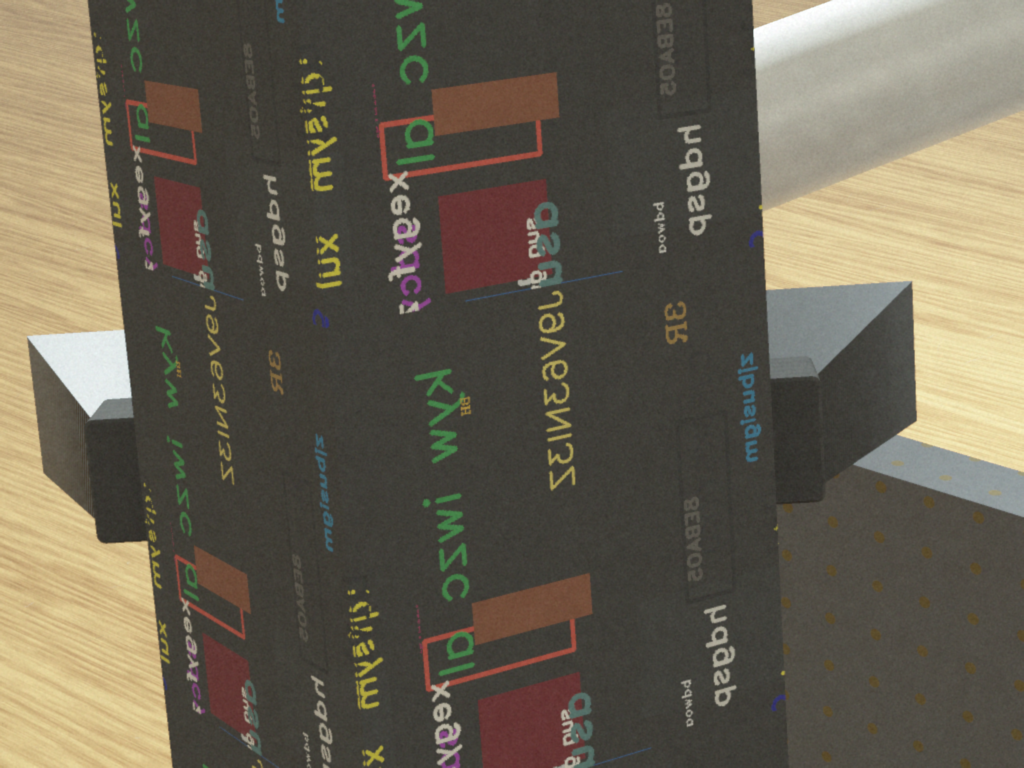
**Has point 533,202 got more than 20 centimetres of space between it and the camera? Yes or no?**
Yes

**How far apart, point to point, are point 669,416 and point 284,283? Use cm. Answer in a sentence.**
I get 5.7 centimetres.

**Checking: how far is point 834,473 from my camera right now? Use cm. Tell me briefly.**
38.8 centimetres.

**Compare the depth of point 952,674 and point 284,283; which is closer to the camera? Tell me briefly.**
Point 284,283, by the look of it.

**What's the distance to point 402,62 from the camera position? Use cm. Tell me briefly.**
30.6 centimetres, roughly.

